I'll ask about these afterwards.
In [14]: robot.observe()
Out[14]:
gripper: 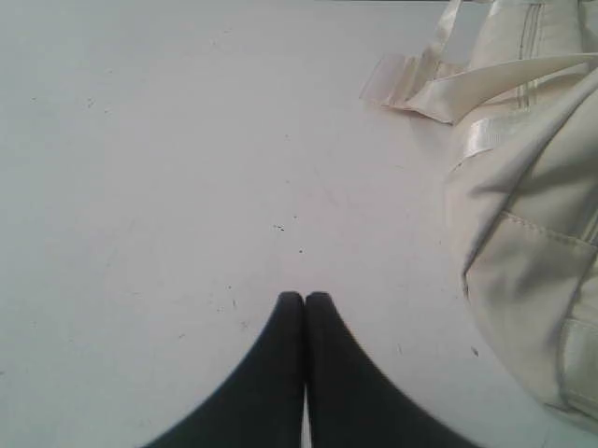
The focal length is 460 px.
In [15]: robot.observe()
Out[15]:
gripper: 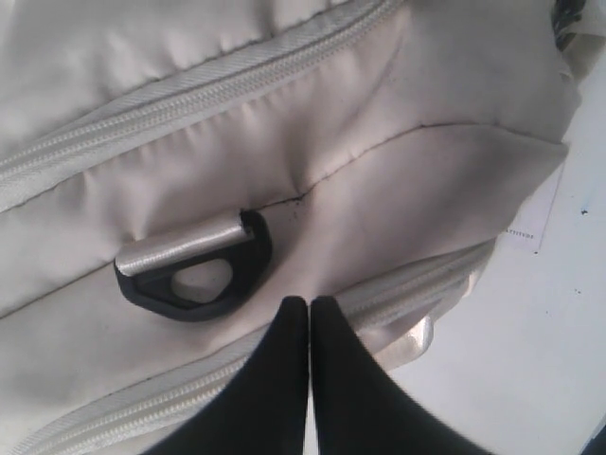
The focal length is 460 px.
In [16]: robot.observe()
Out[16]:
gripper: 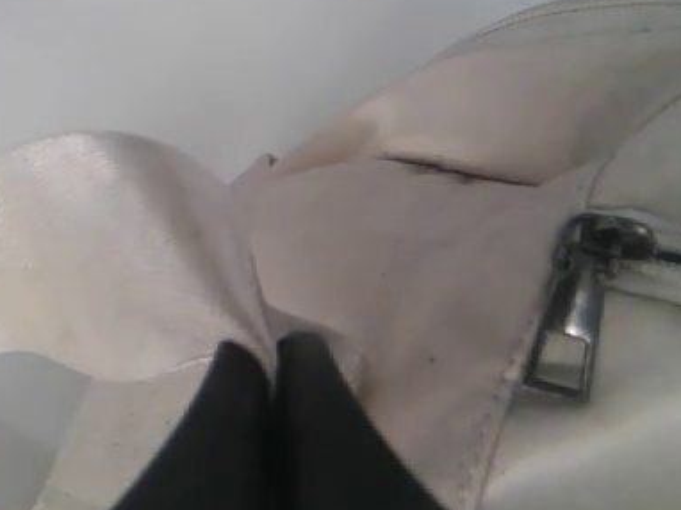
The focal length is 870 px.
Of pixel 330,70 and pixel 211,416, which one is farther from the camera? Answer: Pixel 330,70
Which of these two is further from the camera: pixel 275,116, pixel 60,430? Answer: Pixel 275,116
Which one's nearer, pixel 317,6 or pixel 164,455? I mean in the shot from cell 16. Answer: Pixel 164,455
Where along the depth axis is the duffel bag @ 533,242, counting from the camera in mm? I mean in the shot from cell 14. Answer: Approximately 227 millimeters
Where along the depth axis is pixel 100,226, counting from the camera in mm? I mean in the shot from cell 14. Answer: Approximately 328 millimeters
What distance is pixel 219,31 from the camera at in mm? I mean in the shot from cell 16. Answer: Approximately 456 millimeters
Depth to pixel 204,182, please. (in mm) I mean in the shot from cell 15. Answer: Approximately 146 millimeters
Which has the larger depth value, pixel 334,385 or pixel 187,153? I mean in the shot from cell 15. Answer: Pixel 187,153
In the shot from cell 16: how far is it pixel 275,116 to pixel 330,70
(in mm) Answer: Approximately 45 millimeters
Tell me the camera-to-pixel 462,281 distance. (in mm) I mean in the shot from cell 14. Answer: Approximately 255 millimeters
